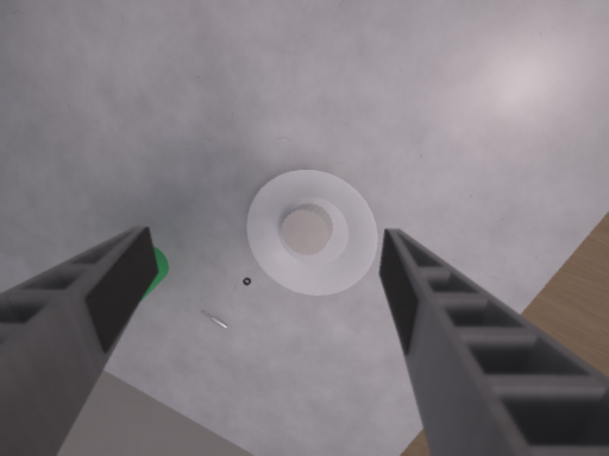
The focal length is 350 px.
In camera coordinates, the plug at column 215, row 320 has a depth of 50.2 cm.
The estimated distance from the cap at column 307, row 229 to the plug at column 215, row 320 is 21.3 cm.
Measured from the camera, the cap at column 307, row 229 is 39.4 cm away.
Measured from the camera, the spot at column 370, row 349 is 46.1 cm away.
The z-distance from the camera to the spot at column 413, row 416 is 47.9 cm.
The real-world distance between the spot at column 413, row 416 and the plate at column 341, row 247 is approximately 26.2 cm.
